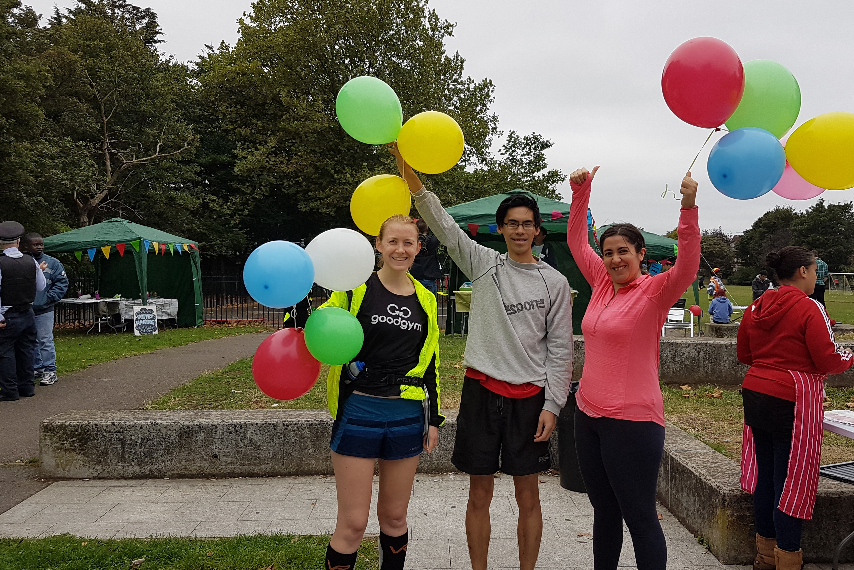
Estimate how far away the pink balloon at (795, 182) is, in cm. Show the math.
Endpoints: (786, 163), (823, 192)
Physical span: about 22.6 cm
Apparent span = sqrt((823 - 786)^2 + (192 - 163)^2) = 47 px
Focal length: about 640 px
Depth = focal length * physical span / apparent span = 640 * 22.6 / 47 = 307.7 cm
